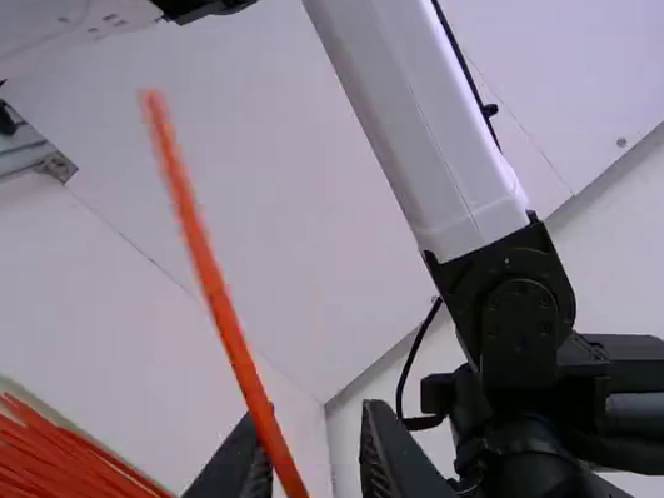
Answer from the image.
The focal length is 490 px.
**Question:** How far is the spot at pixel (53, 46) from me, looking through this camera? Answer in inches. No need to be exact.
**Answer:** 10 in

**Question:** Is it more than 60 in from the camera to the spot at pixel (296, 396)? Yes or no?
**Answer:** no

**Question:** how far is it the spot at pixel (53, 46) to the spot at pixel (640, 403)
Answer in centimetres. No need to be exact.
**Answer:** 36 cm

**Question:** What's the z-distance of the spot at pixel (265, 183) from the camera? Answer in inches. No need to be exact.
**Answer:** 32 in

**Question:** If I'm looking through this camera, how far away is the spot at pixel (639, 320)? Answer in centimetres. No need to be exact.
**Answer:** 66 cm

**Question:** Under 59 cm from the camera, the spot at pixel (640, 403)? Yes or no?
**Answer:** yes

